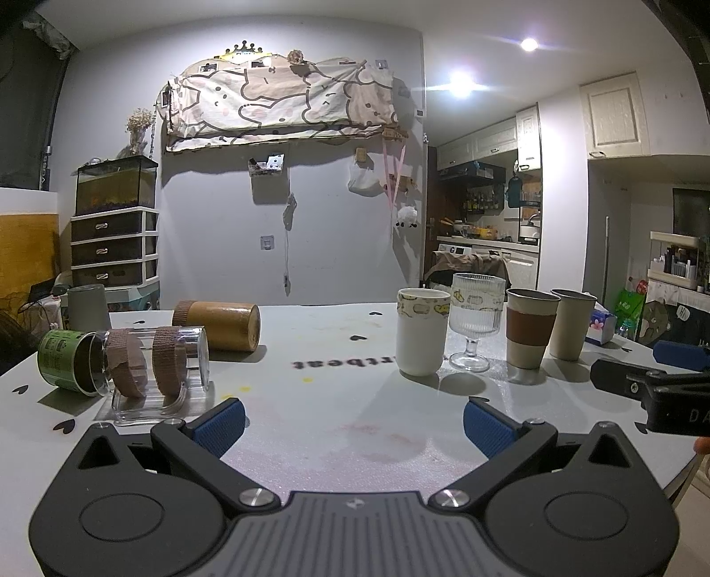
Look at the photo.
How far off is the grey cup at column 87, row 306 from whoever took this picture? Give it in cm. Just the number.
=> 34.8
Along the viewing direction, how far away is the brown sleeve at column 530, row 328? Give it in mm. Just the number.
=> 404
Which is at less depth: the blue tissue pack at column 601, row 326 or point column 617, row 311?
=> blue tissue pack at column 601, row 326
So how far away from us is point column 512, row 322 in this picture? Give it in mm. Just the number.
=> 424
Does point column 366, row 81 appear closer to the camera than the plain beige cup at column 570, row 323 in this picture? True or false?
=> False.
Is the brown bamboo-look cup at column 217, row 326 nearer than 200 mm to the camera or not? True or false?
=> False.
